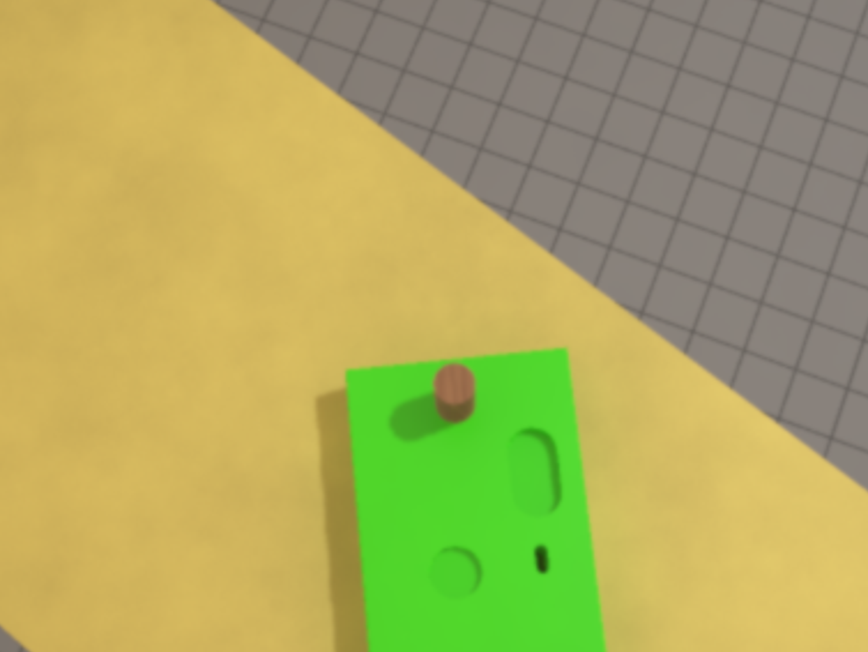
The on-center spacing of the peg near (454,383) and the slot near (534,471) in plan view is 0.034m.
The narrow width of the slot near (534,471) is 0.016m.
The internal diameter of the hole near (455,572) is 0.017m.
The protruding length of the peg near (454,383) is 0.025m.
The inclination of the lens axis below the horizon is 71°.
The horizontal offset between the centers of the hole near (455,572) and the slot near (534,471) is 0.042m.
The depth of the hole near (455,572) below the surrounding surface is 0.003m.
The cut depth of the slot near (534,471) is 0.005m.
